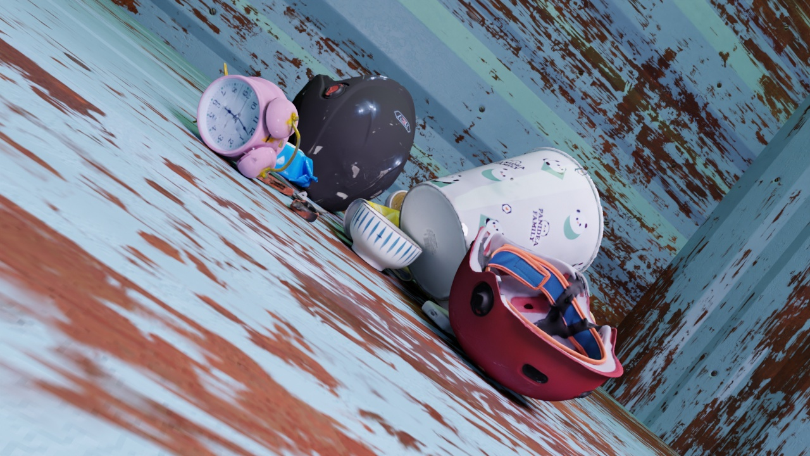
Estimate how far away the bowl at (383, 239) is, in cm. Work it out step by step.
Edge pixels: (346, 210), (408, 265)
Real size ≈ 12.4 cm
Size in the image = √((408 - 346)² + (265 - 210)²) = 83 px
Focal length ≈ 580 px
Depth = focal length × real size / size in the image = 580 × 12.4 / 83 = 86.7 cm
